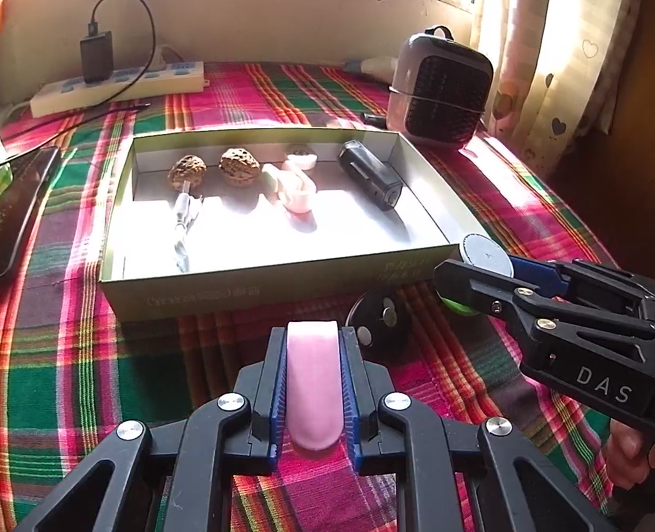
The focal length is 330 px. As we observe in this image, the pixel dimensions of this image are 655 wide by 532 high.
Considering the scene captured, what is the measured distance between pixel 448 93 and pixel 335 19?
31.9cm

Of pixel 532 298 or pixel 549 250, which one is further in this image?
pixel 549 250

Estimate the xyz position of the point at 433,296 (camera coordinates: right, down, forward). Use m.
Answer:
(0.072, 0.021, 0.217)

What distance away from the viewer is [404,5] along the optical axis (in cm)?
48.3

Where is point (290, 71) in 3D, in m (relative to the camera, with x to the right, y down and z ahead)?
(-0.059, -0.323, 0.481)

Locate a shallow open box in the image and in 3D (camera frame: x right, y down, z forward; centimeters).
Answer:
[257,295], at (-3.7, 1.6, 17.2)

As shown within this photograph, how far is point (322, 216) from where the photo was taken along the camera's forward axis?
0.245 meters

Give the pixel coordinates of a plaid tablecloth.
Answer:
(15, 371)

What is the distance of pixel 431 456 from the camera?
61 mm

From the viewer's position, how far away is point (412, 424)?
72 mm

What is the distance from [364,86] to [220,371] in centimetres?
50.2

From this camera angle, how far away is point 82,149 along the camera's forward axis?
248mm

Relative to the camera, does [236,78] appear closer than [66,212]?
No

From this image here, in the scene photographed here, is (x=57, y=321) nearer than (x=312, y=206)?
Yes

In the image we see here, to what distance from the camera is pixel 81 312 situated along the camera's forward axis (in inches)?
6.01

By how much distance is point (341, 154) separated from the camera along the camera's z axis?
0.276 meters

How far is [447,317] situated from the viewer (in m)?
0.208

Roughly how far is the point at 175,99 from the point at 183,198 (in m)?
0.231

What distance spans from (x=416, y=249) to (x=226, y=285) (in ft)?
0.351
